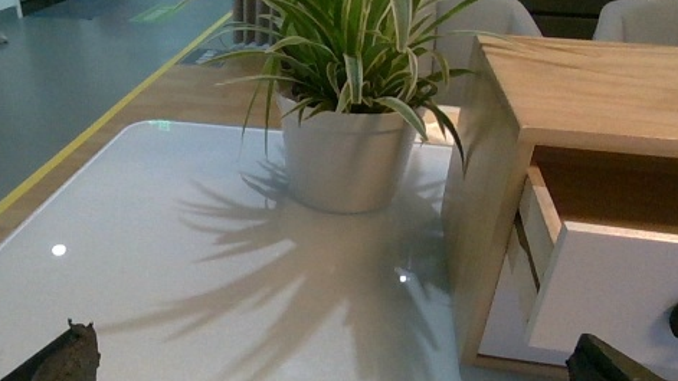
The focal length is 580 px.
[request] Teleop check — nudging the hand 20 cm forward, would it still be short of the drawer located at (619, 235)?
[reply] no
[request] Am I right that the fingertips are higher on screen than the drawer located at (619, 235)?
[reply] No.
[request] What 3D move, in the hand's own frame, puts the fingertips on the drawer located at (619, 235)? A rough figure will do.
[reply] It's 16 cm right, 7 cm down and 16 cm forward.
